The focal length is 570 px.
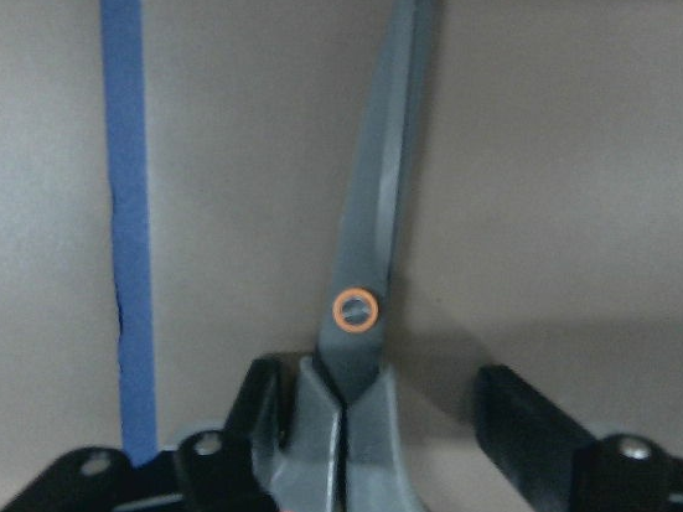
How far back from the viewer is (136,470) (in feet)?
0.33

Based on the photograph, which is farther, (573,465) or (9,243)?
(9,243)

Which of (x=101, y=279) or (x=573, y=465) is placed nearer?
(x=573, y=465)

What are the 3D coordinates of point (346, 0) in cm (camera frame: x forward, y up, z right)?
(12.9, 5.8, 0.1)

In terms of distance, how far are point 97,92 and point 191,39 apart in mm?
28

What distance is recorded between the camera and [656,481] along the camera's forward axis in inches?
3.56

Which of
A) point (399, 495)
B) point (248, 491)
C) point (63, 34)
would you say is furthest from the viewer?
point (63, 34)

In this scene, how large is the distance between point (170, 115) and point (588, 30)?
100 millimetres

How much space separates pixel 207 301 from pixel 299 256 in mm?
27

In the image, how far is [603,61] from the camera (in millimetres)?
131

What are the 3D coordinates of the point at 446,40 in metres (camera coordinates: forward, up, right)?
(0.131, 0.050, 0.024)

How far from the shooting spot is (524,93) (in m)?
0.13

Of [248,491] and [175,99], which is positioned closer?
[248,491]

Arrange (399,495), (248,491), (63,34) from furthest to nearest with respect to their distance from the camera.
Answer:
(63,34) > (399,495) > (248,491)

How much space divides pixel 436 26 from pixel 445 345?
0.250 ft

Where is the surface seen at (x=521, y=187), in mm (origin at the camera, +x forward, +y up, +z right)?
(136, 16, 42)

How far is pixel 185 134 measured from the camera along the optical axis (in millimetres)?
140

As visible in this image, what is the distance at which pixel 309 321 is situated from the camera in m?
0.15

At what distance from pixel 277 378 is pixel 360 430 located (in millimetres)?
23

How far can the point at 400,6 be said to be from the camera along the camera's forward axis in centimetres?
12.9

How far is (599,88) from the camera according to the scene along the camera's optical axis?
0.13 metres

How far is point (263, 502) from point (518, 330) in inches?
3.13

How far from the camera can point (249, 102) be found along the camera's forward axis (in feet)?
0.45
